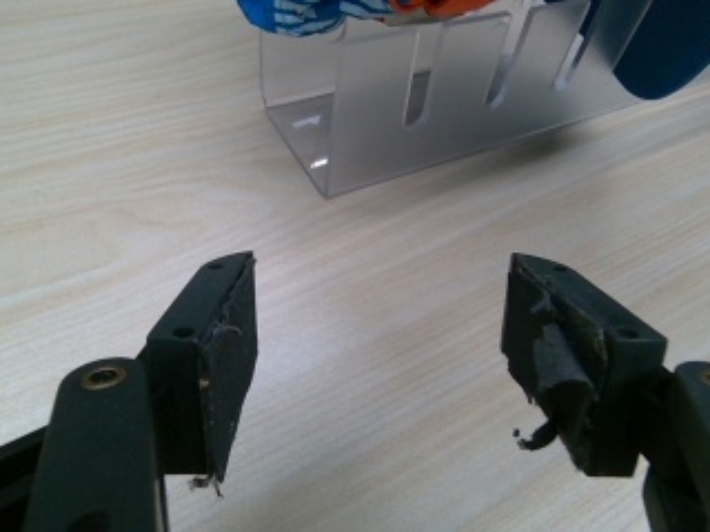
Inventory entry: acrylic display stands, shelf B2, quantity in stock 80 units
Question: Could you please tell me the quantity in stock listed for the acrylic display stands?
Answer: 80 units

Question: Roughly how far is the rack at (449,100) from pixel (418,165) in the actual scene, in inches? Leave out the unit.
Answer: 1.2

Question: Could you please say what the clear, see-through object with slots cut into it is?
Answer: It appears to be a transparent plastic rack or holder.

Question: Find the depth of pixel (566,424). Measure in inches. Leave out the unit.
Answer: 3.1

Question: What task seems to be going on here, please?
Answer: An open gripper seems to be positioned near a slotted holder, perhaps to pick up or place an item.

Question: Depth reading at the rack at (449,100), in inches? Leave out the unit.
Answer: 7.1

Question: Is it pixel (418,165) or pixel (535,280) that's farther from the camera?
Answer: pixel (418,165)

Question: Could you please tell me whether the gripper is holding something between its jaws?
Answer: No, there is nothing between the gripper's jaws.

